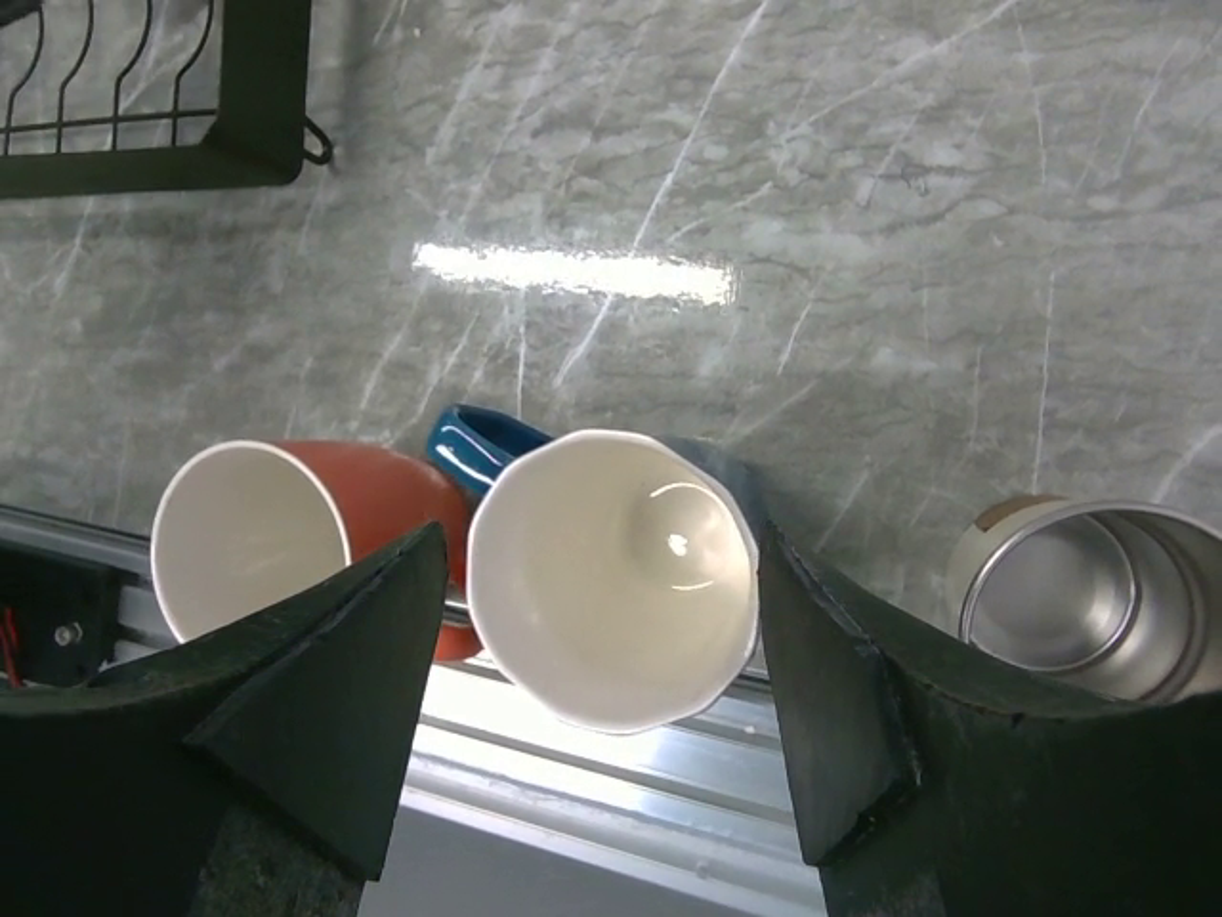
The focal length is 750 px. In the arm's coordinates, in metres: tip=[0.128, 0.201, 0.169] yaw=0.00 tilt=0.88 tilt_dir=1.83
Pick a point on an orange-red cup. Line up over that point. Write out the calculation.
Orange-red cup: at (256, 520)
Where the gripper would land: (736, 487)
Gap right in the picture: about -0.175 m
Gap up in the picture: about -0.012 m
Picture right, in the arm's axes = (cos(yaw), sin(yaw)) = (cos(0.00), sin(0.00)) = (1.000, 0.000)
Picture up, in the arm's axes = (-sin(yaw), cos(yaw)) = (0.000, 1.000)
Move = gap right * picture right + gap up * picture up = -0.175 * (1.000, 0.000) + (-0.012) * (0.000, 1.000) = (-0.175, -0.012) m
New position = tip + move = (0.128, 0.201) + (-0.175, -0.012) = (-0.047, 0.189) m
Length of the move = sqrt((-0.175)^2 + (-0.012)^2) = 0.175 m
Lined up before the move (within 0.02 m)? 0.175 >= 0.02, so no
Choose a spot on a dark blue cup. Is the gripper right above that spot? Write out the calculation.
Dark blue cup: at (472, 447)
Where the gripper would land: (736, 487)
Gap right in the picture: about -0.061 m
Gap up in the picture: about 0.018 m
Picture right, in the arm's axes = (cos(yaw), sin(yaw)) = (cos(0.00), sin(0.00)) = (1.000, 0.000)
Picture up, in the arm's axes = (-sin(yaw), cos(yaw)) = (0.000, 1.000)
Move = gap right * picture right + gap up * picture up = -0.061 * (1.000, 0.000) + 0.018 * (0.000, 1.000) = (-0.061, 0.018) m
New position = tip + move = (0.128, 0.201) + (-0.061, 0.018) = (0.067, 0.219) m
Length of the move = sqrt((-0.061)^2 + 0.018^2) = 0.064 m
Lined up (within 0.02 m)? 0.064 >= 0.02, so no
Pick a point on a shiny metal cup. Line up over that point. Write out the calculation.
Shiny metal cup: at (1096, 597)
Where the gripper would land: (736, 487)
Gap right in the picture: about 0.131 m
Gap up in the picture: about -0.037 m
Picture right, in the arm's axes = (cos(yaw), sin(yaw)) = (cos(0.00), sin(0.00)) = (1.000, 0.000)
Picture up, in the arm's axes = (-sin(yaw), cos(yaw)) = (0.000, 1.000)
Move = gap right * picture right + gap up * picture up = 0.131 * (1.000, 0.000) + (-0.037) * (0.000, 1.000) = (0.131, -0.037) m
New position = tip + move = (0.128, 0.201) + (0.131, -0.037) = (0.259, 0.164) m
Length of the move = sqrt(0.131^2 + (-0.037)^2) = 0.136 m
Lined up before the move (within 0.02 m)? 0.136 >= 0.02, so no
